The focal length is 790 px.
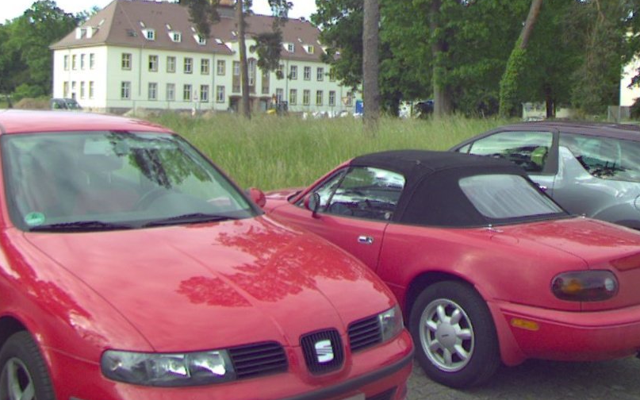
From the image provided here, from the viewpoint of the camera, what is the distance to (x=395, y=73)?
70.0 metres

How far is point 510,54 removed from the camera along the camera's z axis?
151ft

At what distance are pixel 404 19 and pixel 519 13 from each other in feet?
26.9

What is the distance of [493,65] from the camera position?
51.5 meters

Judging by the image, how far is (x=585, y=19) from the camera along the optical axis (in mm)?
43435

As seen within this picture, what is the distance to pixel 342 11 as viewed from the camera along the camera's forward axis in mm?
73135

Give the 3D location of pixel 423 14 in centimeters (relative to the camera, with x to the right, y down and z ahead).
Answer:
(668, -1145, 5011)

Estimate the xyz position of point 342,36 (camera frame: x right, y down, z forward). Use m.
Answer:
(2.10, -14.83, 73.03)

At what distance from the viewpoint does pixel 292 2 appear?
56.3 metres

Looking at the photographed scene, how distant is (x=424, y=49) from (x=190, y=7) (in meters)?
18.0

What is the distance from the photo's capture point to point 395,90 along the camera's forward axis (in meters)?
71.4

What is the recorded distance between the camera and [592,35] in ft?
142

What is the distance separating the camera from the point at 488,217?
15.4 feet

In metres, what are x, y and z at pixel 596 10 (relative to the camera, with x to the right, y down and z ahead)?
(14.89, -9.83, 42.48)

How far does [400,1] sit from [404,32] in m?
1.91
